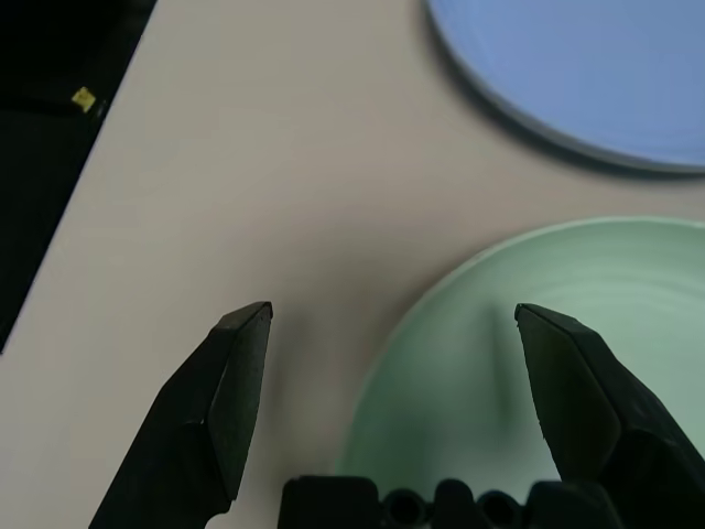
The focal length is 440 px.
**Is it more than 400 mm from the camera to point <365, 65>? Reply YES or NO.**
NO.

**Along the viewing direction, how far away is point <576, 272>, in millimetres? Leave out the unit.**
156

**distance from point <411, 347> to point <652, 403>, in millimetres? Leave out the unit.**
83

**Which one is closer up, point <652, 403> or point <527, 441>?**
point <652, 403>

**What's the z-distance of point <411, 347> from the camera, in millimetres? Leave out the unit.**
150

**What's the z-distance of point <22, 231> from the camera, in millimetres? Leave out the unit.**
190

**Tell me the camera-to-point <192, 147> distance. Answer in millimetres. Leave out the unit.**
185

